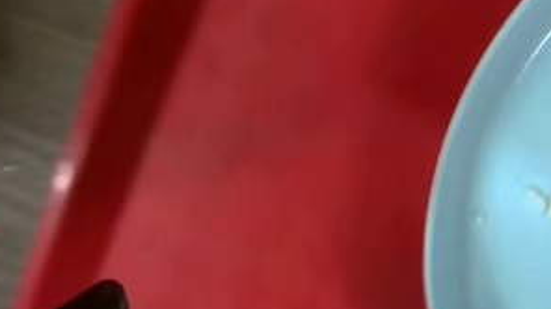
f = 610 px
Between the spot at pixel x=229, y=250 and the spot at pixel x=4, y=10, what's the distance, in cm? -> About 8.3 cm.
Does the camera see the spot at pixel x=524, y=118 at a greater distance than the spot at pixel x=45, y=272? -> No.
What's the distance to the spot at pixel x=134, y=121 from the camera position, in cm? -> About 15.9 cm.
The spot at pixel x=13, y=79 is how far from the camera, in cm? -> About 16.1 cm.
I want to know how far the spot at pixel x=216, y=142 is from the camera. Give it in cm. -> About 15.6 cm.
